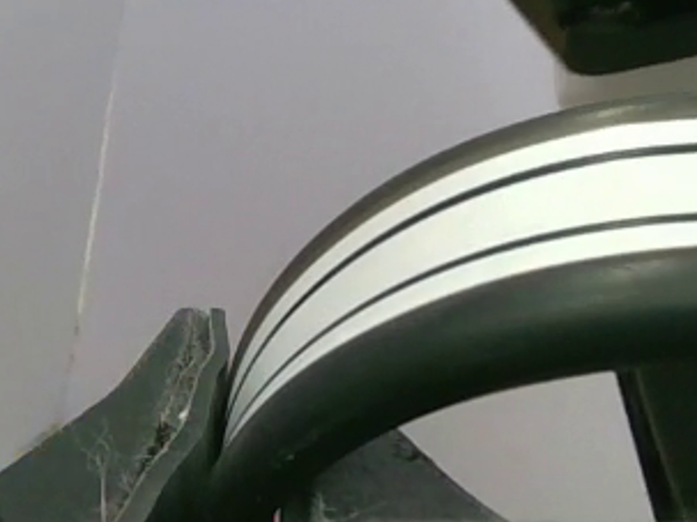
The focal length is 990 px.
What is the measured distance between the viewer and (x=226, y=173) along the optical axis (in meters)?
0.861

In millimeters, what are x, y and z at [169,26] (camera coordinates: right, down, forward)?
(-159, -208, 854)

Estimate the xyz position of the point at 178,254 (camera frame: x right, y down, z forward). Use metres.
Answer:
(-0.156, -0.007, 0.899)

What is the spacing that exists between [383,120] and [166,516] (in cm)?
73.3

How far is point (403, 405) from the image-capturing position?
0.074 m

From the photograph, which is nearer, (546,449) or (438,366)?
(438,366)

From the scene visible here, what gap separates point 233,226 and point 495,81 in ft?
0.872

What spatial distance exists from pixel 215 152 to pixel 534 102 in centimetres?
28.4

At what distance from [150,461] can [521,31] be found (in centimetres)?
69.1

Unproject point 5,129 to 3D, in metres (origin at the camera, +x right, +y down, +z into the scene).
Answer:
(-0.273, -0.104, 0.769)

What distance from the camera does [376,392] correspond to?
0.074 metres

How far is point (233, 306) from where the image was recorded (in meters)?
0.888

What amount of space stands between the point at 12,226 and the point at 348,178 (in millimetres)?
284

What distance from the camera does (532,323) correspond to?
0.068 metres

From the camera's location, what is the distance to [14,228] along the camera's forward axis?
0.817 m

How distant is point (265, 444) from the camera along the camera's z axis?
0.088 metres

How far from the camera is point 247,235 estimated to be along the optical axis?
0.867 metres

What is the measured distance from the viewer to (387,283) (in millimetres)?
76
